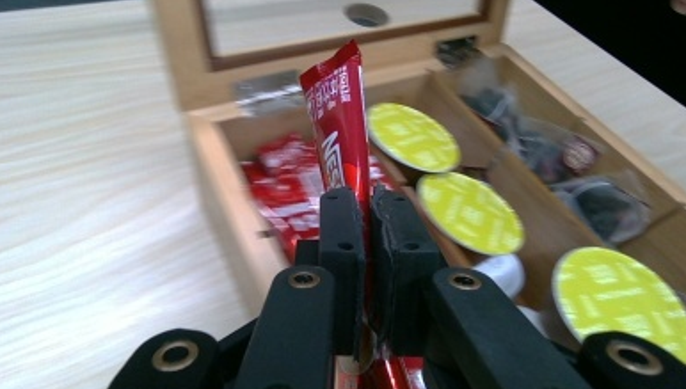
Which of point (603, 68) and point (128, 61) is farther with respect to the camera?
point (603, 68)

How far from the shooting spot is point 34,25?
0.322 m

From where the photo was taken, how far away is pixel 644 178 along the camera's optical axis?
22.0 centimetres

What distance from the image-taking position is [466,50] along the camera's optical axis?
264 mm

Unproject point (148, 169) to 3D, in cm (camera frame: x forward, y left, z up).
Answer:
(25.3, 13.0, 1.7)

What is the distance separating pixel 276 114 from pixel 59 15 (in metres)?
0.280

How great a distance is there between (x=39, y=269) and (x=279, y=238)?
0.487ft

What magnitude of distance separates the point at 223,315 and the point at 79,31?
0.955ft

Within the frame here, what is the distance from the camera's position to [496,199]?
19.8 centimetres

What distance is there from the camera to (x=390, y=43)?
0.756 ft

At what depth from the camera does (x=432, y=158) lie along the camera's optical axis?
0.647ft

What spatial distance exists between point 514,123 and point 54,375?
28.9 cm

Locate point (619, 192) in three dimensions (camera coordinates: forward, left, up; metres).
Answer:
(0.207, -0.146, 0.001)

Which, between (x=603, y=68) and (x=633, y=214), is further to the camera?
(x=603, y=68)

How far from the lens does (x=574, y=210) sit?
8.48 inches

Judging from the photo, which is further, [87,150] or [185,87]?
[87,150]

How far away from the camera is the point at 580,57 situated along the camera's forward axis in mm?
444

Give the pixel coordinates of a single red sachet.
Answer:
(342, 123)
